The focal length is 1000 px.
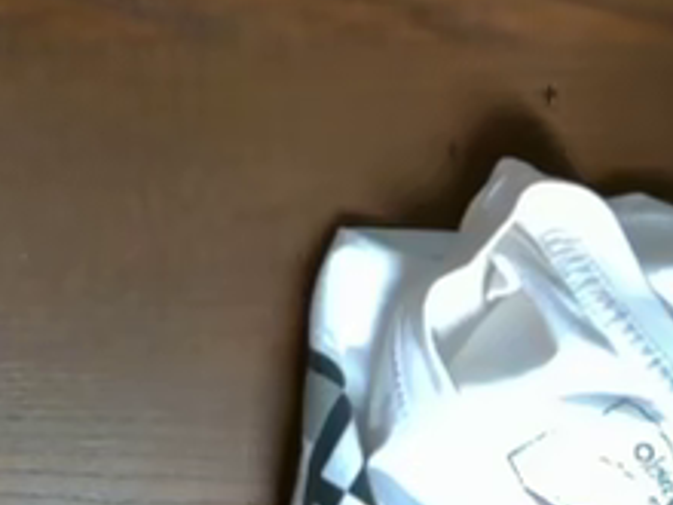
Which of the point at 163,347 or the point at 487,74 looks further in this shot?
the point at 487,74

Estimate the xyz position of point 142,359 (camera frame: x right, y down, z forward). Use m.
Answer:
(-0.063, 0.035, 0.317)

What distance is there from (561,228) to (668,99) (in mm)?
94

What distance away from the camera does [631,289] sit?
0.30 meters

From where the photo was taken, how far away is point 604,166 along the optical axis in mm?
359

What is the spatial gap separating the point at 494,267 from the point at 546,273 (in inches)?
0.56

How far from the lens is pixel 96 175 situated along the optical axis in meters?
0.31

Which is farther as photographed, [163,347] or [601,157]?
[601,157]

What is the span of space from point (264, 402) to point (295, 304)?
0.110ft

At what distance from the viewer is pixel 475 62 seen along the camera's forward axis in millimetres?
345

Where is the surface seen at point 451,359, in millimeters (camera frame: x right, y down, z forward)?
(29, 28, 278)

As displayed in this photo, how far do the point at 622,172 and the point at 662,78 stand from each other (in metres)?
0.04

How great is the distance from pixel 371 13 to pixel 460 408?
0.444 ft

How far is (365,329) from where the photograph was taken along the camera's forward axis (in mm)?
317

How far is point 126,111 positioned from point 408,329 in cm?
11.0

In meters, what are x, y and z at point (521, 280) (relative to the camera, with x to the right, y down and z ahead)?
(0.049, 0.007, 0.290)

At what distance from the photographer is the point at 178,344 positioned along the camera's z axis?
0.32 meters

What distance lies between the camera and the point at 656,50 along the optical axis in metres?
0.36

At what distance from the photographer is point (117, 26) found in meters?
0.31

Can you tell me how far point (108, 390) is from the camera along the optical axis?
314mm
